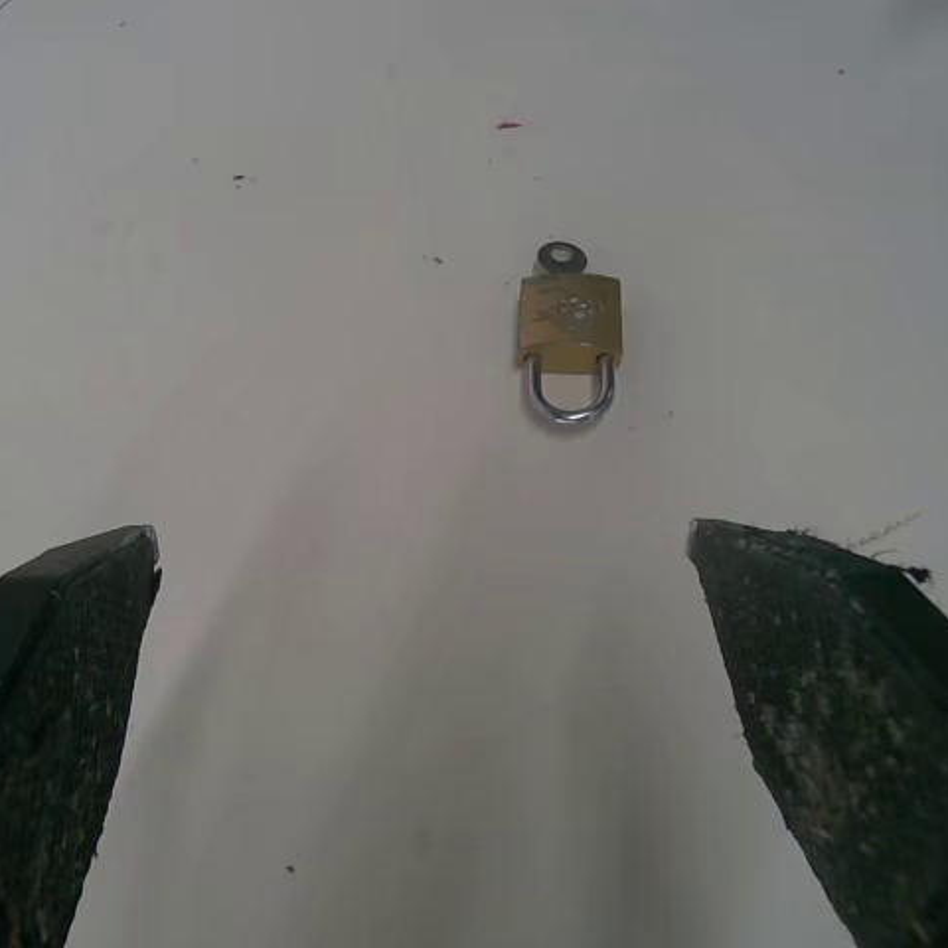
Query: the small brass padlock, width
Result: ~22 mm
